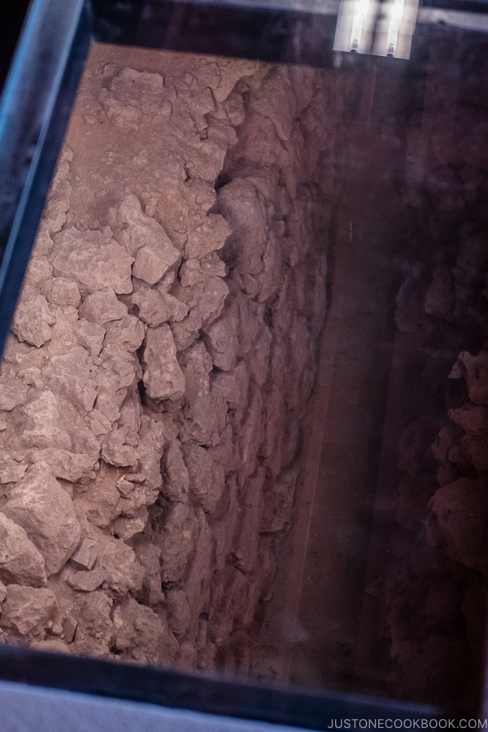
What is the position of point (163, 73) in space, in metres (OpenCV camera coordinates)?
(-0.28, -1.01, 2.33)

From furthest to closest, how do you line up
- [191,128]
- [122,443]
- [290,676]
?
[191,128]
[122,443]
[290,676]

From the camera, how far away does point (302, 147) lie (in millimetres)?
3158

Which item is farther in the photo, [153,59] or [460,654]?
[153,59]

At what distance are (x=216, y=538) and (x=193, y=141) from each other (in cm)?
148

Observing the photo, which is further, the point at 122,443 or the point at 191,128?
the point at 191,128

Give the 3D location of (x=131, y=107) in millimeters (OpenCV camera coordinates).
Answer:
(-397, -910, 2379)

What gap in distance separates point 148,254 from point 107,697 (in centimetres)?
147

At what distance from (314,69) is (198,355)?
1104mm

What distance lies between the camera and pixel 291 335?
304cm

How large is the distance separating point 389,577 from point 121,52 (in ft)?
6.18

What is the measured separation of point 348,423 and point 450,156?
3.85 feet

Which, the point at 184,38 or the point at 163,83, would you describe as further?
the point at 163,83

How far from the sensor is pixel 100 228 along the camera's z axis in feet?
7.36

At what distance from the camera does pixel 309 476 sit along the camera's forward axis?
2.87m

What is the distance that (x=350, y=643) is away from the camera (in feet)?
7.06

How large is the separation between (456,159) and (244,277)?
0.97 m

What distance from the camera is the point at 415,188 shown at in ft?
9.83

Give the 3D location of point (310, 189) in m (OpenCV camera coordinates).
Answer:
(0.32, -0.85, 3.25)

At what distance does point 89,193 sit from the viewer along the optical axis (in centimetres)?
227

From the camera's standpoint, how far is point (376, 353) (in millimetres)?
2809

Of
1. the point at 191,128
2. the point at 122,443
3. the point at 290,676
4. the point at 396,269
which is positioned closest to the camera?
the point at 290,676

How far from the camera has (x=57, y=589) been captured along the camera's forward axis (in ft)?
5.88
